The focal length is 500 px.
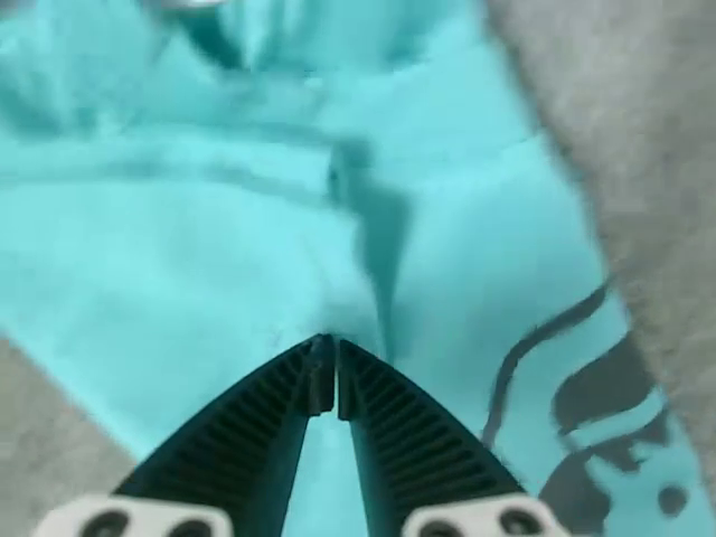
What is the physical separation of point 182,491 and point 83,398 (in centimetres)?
7.9

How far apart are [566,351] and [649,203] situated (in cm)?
4.1

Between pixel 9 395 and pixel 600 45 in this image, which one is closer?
pixel 600 45

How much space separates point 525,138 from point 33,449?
6.54 inches

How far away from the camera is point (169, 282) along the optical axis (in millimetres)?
125

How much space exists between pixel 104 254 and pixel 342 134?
0.07 m

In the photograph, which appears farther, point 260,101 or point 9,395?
point 9,395

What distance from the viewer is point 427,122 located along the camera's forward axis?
106 mm

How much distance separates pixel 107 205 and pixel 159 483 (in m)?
0.07

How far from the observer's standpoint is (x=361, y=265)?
12.0 centimetres

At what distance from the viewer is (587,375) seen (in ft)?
0.45

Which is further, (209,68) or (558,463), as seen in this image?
(558,463)

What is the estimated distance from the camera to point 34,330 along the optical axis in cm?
13.1

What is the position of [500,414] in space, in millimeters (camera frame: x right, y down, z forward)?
(36, 40, 139)

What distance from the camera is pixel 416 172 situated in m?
0.11

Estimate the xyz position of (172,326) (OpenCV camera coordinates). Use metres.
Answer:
(-0.050, 0.015, 0.130)

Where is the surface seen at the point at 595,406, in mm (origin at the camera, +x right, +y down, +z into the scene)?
(65, 39, 145)

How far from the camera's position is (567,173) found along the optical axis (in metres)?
0.12

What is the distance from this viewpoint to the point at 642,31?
104 mm

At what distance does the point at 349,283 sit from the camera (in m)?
0.12

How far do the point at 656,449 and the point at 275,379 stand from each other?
118 millimetres
